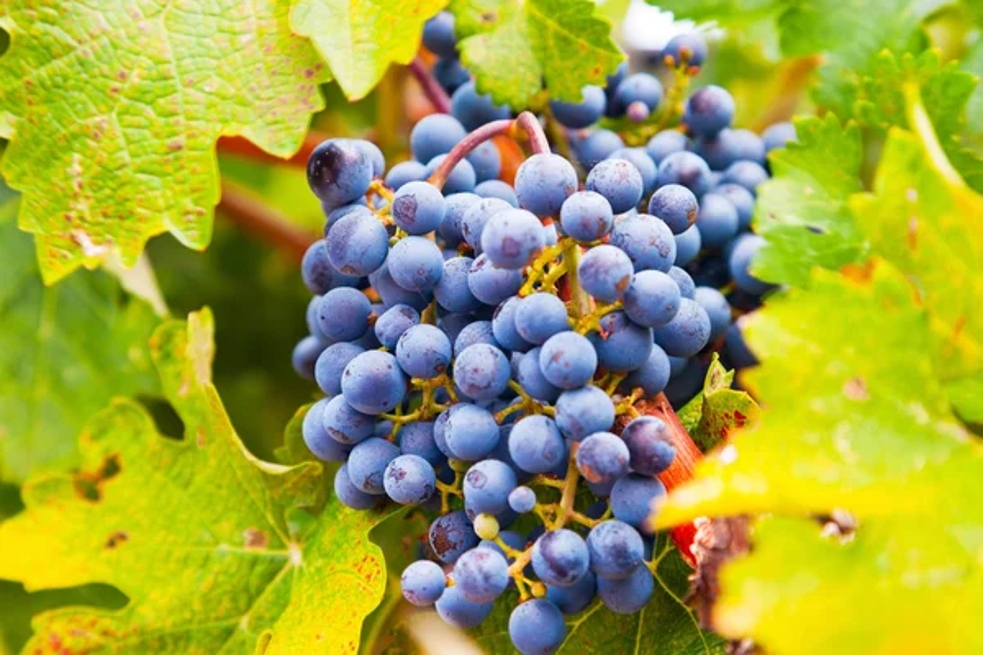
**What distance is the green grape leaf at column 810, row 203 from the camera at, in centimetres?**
About 39.3 cm

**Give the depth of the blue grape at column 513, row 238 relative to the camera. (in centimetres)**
About 32.4 cm

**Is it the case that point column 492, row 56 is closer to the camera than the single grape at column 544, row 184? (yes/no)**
No

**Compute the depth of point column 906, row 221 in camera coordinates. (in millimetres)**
About 309 mm

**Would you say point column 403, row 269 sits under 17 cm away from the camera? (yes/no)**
No

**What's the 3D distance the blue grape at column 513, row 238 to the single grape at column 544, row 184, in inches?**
About 0.7 in

